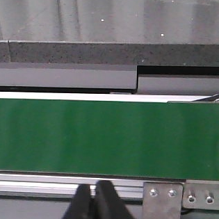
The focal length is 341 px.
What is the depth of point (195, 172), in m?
0.298
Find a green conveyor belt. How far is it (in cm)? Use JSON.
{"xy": [53, 137], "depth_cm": 35.3}
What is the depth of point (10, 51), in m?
0.589
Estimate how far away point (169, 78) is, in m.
0.600
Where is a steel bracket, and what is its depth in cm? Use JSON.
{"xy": [163, 217], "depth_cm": 30.6}
